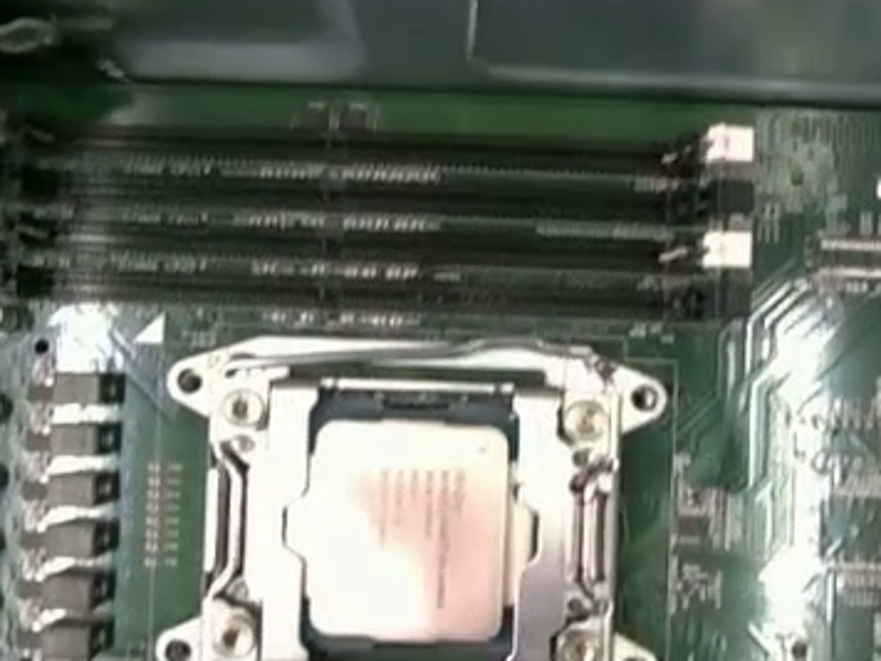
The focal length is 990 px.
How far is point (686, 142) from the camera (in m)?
0.198
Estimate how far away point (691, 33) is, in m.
0.177
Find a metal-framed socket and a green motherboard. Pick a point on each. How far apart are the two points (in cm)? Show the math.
Metal-framed socket: at (231, 511), depth ≈ 19.9 cm
Green motherboard: at (845, 436), depth ≈ 20.4 cm
Gap across the image ≈ 12.7 cm
Depth gap = 20.4 − 19.9 = 0.5 cm
Distance = √(gap across the image² + depth gap²) = √(12.7² + 0.5²) = 12.7 cm
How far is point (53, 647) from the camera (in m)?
0.196
